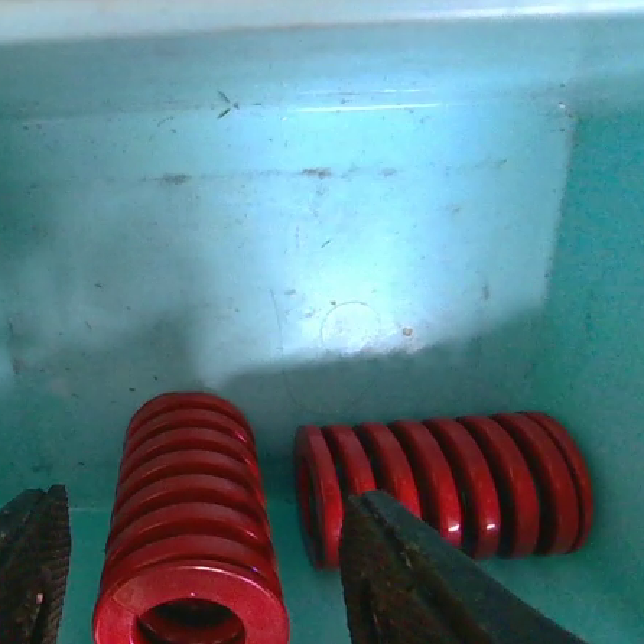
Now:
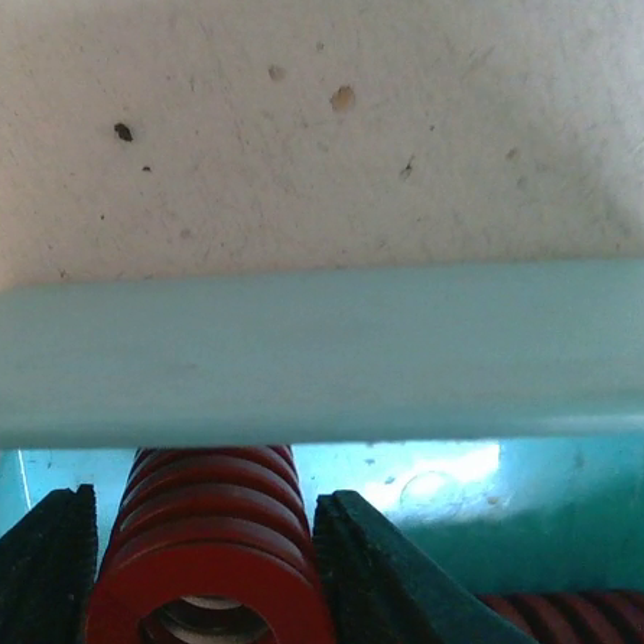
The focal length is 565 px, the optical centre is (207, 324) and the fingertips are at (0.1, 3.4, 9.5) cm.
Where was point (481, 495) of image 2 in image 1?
[396, 327]
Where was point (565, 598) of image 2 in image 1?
[475, 421]
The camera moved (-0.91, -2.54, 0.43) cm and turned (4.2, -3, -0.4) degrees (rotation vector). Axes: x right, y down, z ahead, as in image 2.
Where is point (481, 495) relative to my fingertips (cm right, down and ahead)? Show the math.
Match in image 1: (396, 327)
Lens distortion: small
Without the rotation = (396, 327) rotated by (-4.2, 3, 0.4) degrees = (430, 370)
Shift in y = 370 - 495 = -125 px
Pixels from centre = 370 - 324 = 46 px
Depth = (focal length · move down - pixels from centre · move ahead) / shift = (565 · (-2.54) - 46 · 0.43) / (-125) = (-1435.1 - 19.78) / (-125) = -1454.88 / (-125) = 11.6 cm
Right of the camera = (x - centre x) · depth / focal length = (481 - 207) · 11.6 / 565 = 5.6 cm
Down from the camera = (y - centre y) · depth / focal length = (495 - 324) · 11.6 / 565 = 3.5 cm
From the fingertips = (right, down, depth) - fingertips = (5.6, 3.5, 11.6) - (0.1, 3.4, 9.5) = (5.5, 0.1, 2.1) cm
Would closing now pinch that exact spot? no
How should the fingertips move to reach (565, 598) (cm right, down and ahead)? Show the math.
Match in image 1: (475, 421)
Lens distortion: small
Without the rotation = (475, 421) rotated by (-4.2, 3, 0.4) degrees = (516, 470)
Shift in y = 470 - 598 = -128 px
Pixels from centre = 470 - 324 = 146 px
Depth = (focal length · move down - pixels from centre · move ahead) / shift = (565 · (-2.54) - 146 · 0.43) / (-128) = (-1435.1 - 62.78) / (-128) = -1497.88 / (-128) = 11.7 cm
Right of the camera ≈ 7.5 cm
Down from the camera ≈ 5.8 cm
From the fingertips = (right, down, depth) - fingertips = (7.5, 5.8, 11.7) - (0.1, 3.4, 9.5) = (7.4, 2.4, 2.2) cm
Would closing now pinch that exact spot? no
